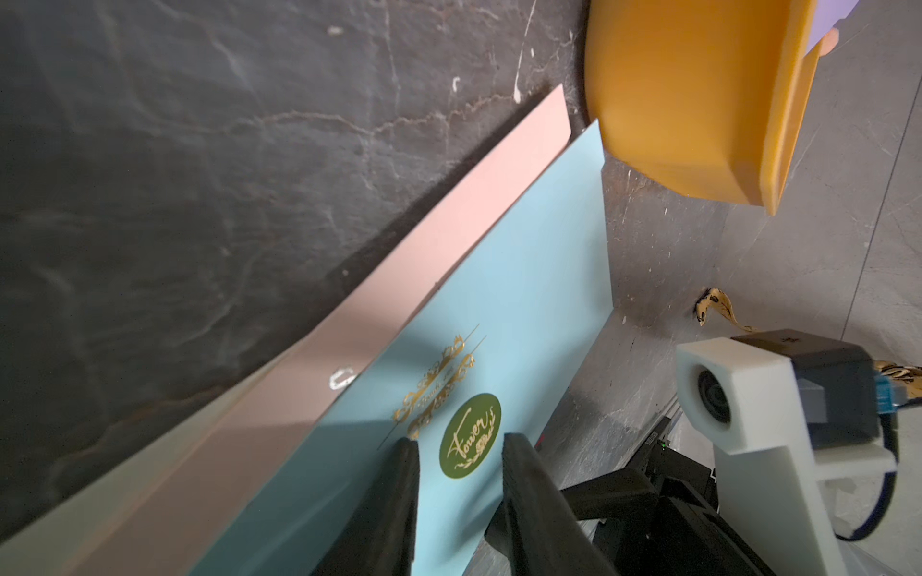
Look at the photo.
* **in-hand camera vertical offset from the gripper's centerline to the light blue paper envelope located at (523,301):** up 2 centimetres
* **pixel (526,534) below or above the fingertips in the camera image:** below
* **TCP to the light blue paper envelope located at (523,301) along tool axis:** 5 centimetres
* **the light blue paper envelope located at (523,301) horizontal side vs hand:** right
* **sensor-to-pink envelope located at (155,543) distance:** 6 centimetres
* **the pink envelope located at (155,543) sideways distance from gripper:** left 5 centimetres
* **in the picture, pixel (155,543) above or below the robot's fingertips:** below
